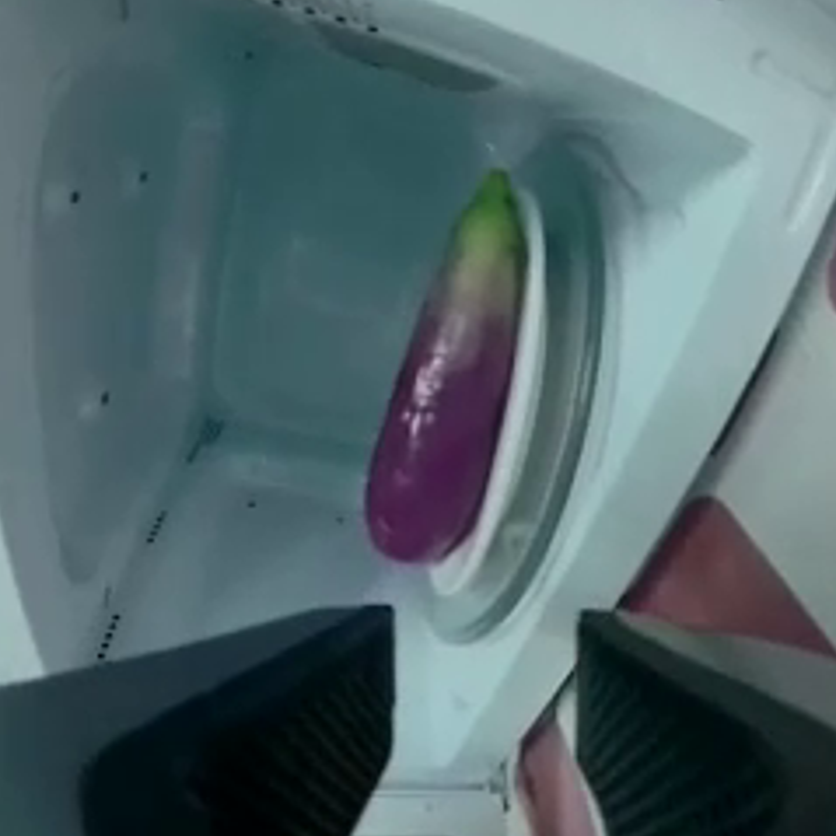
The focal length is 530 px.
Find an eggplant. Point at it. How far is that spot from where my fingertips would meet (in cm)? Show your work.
Where the fingertips would meet: at (462, 610), depth: about 10.7 cm
Eggplant: at (445, 404), depth: about 20.0 cm
Ahead = object depth - fingertip depth = 20.0 - 10.7 = 9.3 cm
Right of the fingertips: about -1.2 cm
Down from the fingertips: about -3.7 cm
Total distance = sqrt(ahead^2 + right^2 + down^2) = sqrt(9.3^2 + (-1.2)^2 + (-3.7)^2) = 10.1 cm
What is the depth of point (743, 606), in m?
0.148
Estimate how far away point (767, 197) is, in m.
0.122
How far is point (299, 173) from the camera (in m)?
0.335
